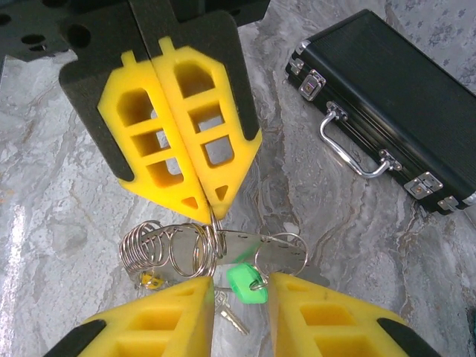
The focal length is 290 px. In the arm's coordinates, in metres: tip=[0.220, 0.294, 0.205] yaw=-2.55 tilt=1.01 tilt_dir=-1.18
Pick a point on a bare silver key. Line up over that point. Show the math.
Bare silver key: pixel (222, 308)
Where the gripper would land: (176, 328)
Offset right in the picture ≈ 0.039 m
Offset up in the picture ≈ 0.017 m
Picture right, in the arm's axes = (cos(yaw), sin(yaw)) = (cos(-2.55), sin(-2.55)) = (-0.830, -0.558)
Picture up, in the arm's axes = (-sin(yaw), cos(yaw)) = (0.558, -0.830)
Move = offset right × picture right + offset up × picture up = 0.039 × (-0.830, -0.558) + 0.017 × (0.558, -0.830) = (-0.023, -0.036) m
New position = tip + move = (0.220, 0.294) + (-0.023, -0.036) = (0.197, 0.258) m
Distance to move = √((-0.023)² + (-0.036)²) = 0.043 m
Lined up to begin with (within 0.02 m)? 0.043 ≥ 0.02, so no
